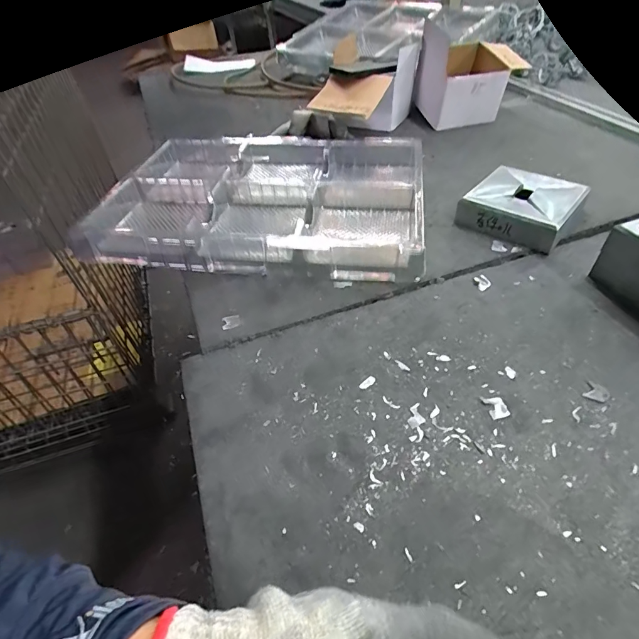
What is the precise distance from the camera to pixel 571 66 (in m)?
0.964

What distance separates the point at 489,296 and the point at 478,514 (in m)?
0.254

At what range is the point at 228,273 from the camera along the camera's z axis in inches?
20.70

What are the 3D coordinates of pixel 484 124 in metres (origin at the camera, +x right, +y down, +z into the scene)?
(0.330, -0.390, 0.820)

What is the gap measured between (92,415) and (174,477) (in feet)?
0.911

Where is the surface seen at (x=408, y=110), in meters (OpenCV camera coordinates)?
(0.189, -0.444, 0.871)

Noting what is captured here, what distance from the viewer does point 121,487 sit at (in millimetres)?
1111

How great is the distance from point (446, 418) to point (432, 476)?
5.6 centimetres

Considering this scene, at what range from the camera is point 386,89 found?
2.464ft

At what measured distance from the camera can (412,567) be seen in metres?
0.286

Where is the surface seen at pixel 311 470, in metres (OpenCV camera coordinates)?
(-0.007, 0.126, 0.343)

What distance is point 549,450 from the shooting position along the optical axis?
340mm

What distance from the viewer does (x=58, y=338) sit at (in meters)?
0.910

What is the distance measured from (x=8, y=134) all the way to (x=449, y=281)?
0.869 meters

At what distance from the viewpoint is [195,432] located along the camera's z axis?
378mm

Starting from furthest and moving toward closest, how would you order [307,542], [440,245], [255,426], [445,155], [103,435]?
[103,435], [445,155], [440,245], [255,426], [307,542]

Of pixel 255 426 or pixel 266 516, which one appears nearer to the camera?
pixel 266 516

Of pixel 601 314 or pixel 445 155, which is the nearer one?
pixel 601 314

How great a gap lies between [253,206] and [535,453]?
19.81 inches

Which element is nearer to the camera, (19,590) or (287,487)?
(19,590)

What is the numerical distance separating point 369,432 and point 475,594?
136 mm

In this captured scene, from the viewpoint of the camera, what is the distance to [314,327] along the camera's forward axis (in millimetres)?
456

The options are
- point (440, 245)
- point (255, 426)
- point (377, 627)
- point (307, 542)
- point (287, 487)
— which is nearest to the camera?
point (377, 627)
